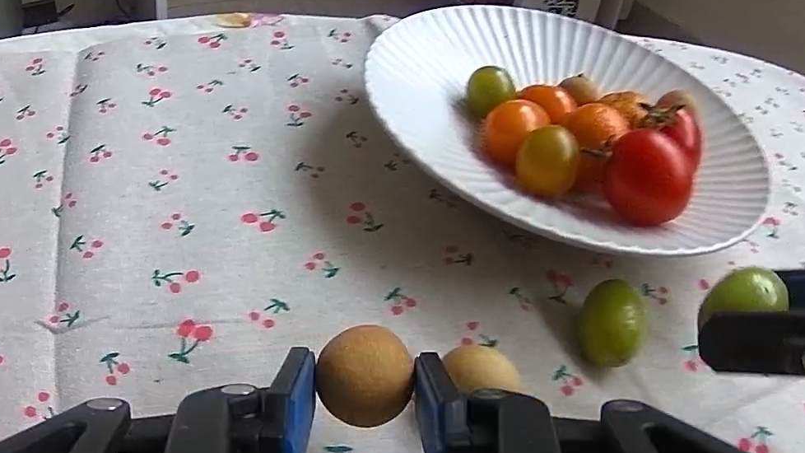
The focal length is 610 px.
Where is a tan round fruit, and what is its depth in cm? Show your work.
Pixel: (365, 365)
Edges: (364, 325), (364, 427)
Span in the image = 427 − 325 = 102 px
True span ≈ 2.5 cm
Distance = focal length × true span / span in the image = 610 × 2.5 / 102 = 15.0 cm
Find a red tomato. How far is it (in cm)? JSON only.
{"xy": [649, 171], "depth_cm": 22.8}
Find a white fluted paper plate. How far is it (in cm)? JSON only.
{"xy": [421, 63], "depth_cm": 30.4}
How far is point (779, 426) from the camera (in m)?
0.194
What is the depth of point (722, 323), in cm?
15.1
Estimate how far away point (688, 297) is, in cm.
24.3
